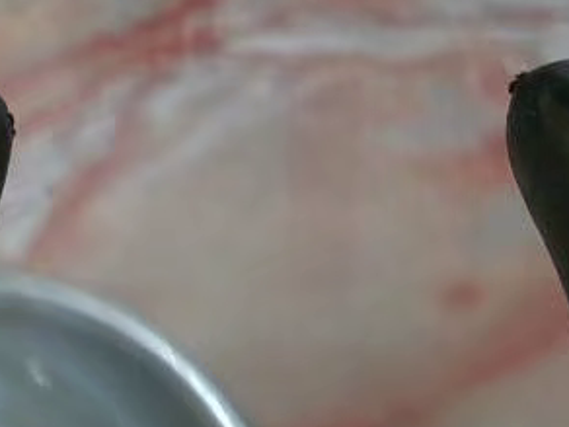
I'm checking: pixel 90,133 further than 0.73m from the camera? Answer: No
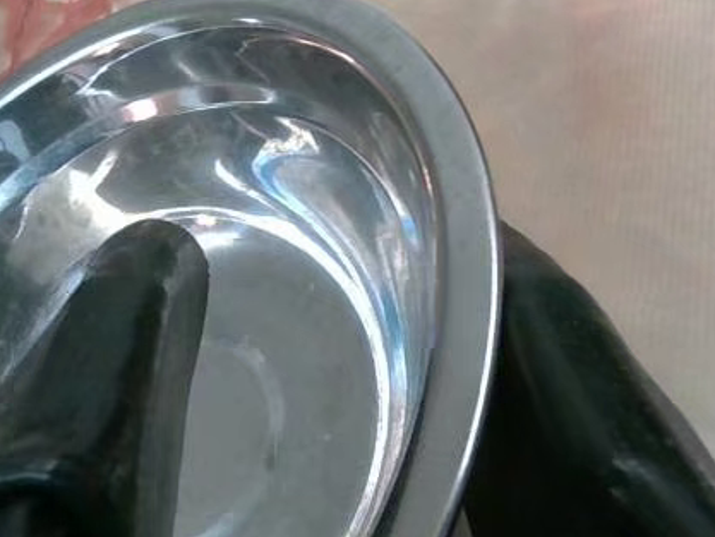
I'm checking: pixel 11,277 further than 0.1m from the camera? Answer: Yes
